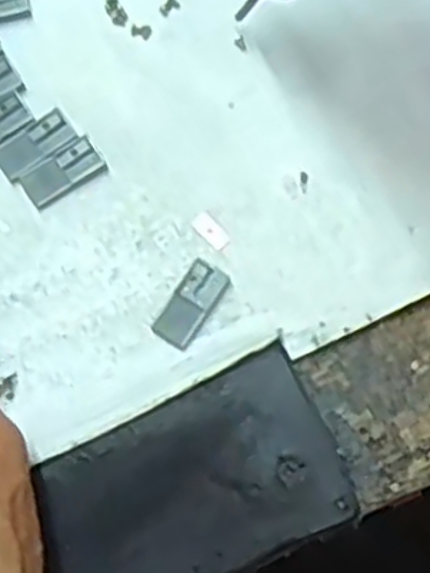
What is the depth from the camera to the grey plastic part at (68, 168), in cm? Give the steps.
Edges: (28, 196), (96, 151)
Physical span parallel to the image plane ≈ 2.8 cm
Apparent span = √((96 − 28)² + (196 − 151)²) = 82 px
Focal length ≈ 890 px
Depth = focal length × physical span / apparent span = 890 × 2.8 / 82 = 30.4 cm
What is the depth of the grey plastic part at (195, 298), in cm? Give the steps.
Edges: (216, 267), (167, 341)
Physical span parallel to the image plane ≈ 2.8 cm
Apparent span = √((216 − 167)² + (341 − 267)²) = 89 px
Depth = focal length × physical span / apparent span = 890 × 2.8 / 89 = 28.0 cm
